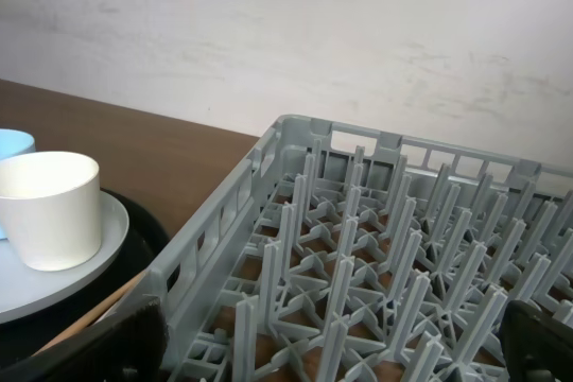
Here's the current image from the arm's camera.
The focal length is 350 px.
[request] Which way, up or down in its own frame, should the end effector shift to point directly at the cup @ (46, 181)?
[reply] down
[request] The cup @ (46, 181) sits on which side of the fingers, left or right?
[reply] left
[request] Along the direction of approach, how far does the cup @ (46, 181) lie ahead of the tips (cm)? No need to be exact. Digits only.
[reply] 20
